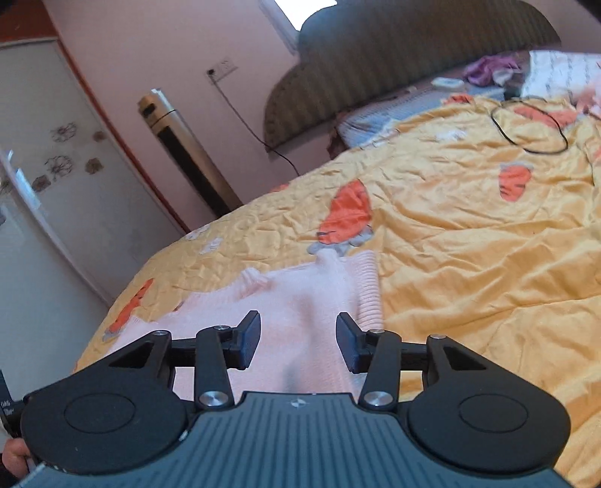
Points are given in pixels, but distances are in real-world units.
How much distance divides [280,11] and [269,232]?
1276mm

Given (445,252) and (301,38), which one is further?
(301,38)

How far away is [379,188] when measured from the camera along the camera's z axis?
1.403 ft

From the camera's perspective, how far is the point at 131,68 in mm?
1142

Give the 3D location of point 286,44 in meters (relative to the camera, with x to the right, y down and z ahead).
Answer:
(-0.050, -1.038, 1.119)

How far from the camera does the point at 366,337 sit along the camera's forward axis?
99 millimetres

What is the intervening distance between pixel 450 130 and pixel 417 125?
0.127 metres

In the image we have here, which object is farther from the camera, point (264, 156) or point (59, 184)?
point (264, 156)

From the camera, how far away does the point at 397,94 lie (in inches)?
43.42

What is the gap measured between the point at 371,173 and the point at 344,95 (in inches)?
37.46

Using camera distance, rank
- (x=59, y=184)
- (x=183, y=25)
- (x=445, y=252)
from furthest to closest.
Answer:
(x=183, y=25) → (x=59, y=184) → (x=445, y=252)

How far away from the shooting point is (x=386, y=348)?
82 mm

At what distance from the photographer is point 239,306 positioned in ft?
1.129

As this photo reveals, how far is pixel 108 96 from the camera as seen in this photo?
47.89 inches

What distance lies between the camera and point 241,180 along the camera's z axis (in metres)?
1.515

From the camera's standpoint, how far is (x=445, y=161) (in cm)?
38.4

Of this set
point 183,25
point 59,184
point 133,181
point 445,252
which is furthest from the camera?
point 133,181

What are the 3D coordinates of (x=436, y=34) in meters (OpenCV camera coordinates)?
(0.710, -1.101, 0.962)

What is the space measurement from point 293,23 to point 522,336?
1.545m

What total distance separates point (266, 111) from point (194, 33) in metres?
0.624

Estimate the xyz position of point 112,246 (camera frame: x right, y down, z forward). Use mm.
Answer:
(-886, -23, 1138)

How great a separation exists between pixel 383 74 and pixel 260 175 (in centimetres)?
85.4

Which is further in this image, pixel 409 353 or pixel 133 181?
pixel 133 181
